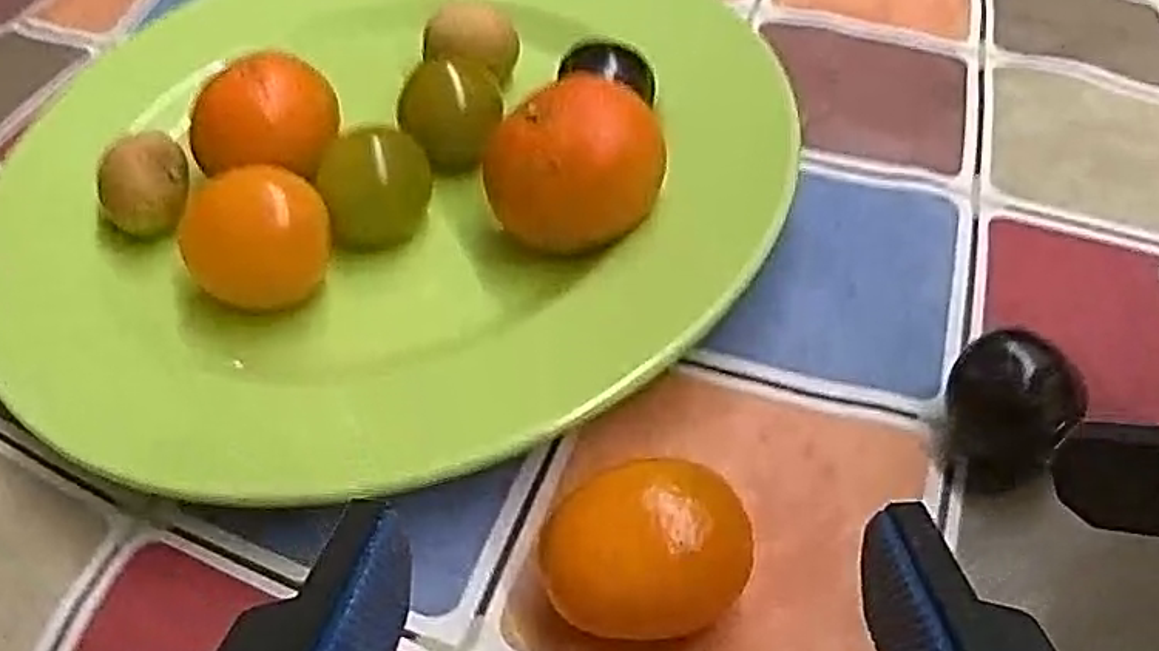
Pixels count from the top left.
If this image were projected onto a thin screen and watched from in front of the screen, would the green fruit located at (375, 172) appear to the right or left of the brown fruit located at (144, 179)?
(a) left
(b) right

(b) right

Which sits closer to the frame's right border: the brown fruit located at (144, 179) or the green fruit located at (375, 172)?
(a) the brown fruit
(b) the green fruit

(b) the green fruit

